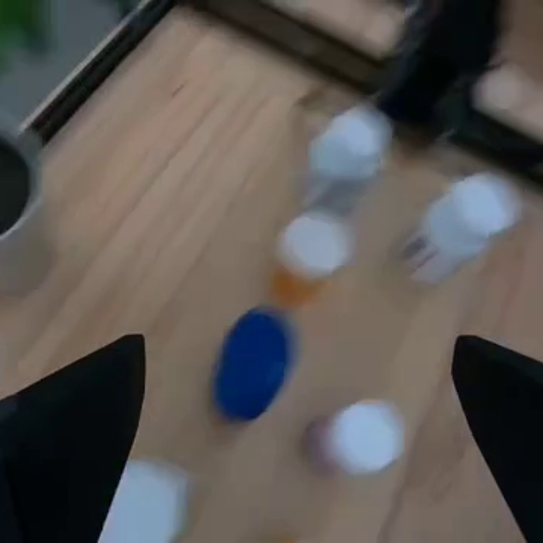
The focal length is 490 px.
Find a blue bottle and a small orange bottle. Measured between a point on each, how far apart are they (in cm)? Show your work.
Blue bottle: at (254, 364), depth ≈ 26.7 cm
Small orange bottle: at (314, 248), depth ≈ 33.0 cm
Offset in the image plane ≈ 7.8 cm
Depth offset = 33.0 - 26.7 = 6.3 cm
Total distance = sqrt(offset in the image plane^2 + depth offset^2) = sqrt(7.8^2 + 6.3^2) = 10.0 cm
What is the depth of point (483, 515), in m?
0.490
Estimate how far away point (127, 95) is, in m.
0.611
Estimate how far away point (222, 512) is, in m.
0.317
